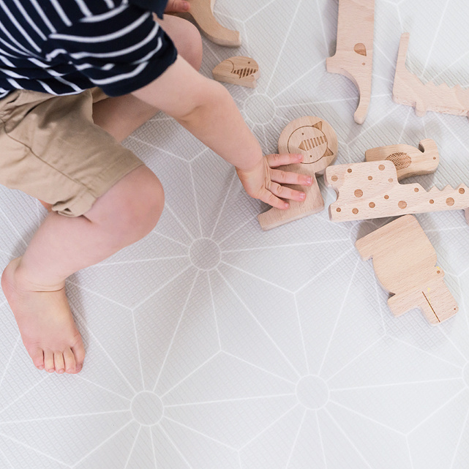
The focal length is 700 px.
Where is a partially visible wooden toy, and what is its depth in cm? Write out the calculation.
Pixel: (312, 164)
Endpoints: (287, 222), (319, 118)
Apparent size = sqrt((319 - 287)^2 + (222 - 118)^2) = 109 px
Actual size: about 13.5 cm
Distance = focal length * actual size / apparent size = 700 * 13.5 / 109 = 86.7 cm
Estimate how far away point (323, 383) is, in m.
0.852
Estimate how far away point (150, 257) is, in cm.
88.9
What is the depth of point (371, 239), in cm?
85.4
